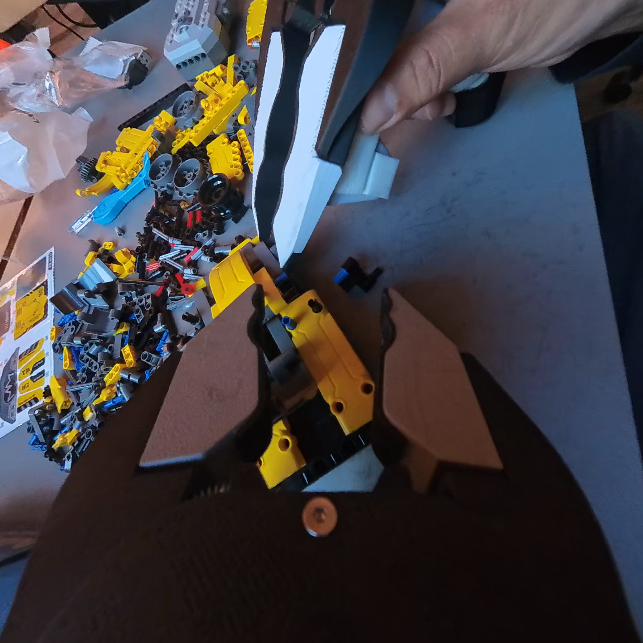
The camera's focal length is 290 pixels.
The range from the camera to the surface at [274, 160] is 0.157 meters.
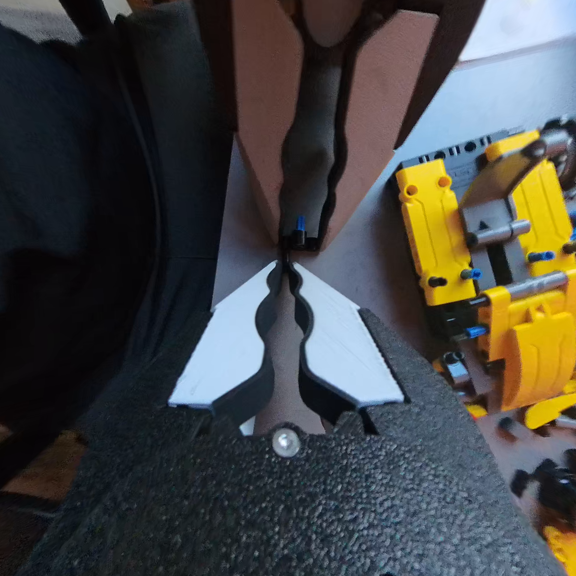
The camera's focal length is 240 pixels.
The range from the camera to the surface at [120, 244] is 0.204 meters.
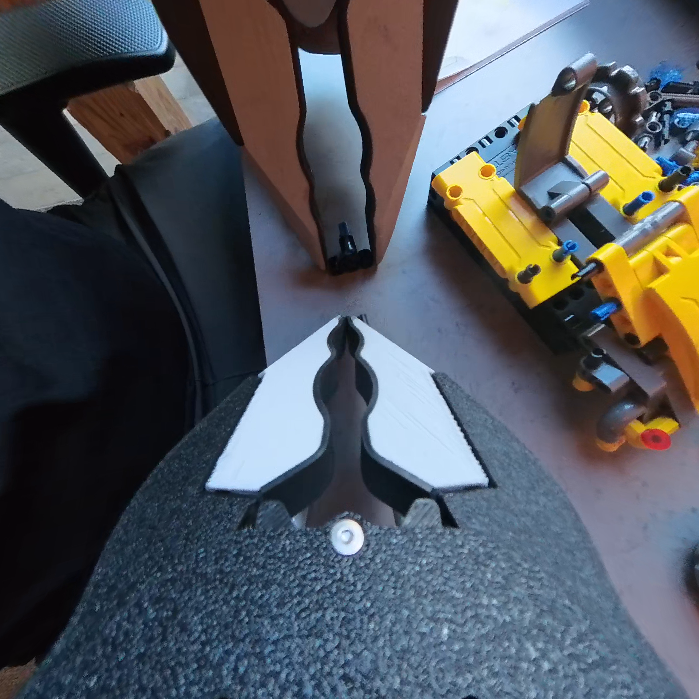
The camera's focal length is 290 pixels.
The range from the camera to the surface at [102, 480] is 0.171 meters.
